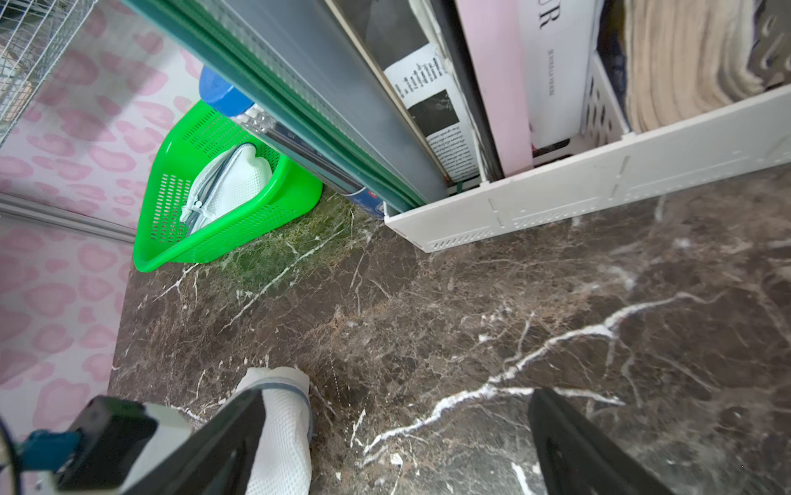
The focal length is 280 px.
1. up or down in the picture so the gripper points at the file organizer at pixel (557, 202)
Up
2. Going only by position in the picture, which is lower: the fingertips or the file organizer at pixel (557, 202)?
The fingertips
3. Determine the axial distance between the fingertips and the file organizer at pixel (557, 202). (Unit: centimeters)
14.5 cm
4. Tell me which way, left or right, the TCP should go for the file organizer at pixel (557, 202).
Right
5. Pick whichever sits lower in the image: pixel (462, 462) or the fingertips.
Pixel (462, 462)
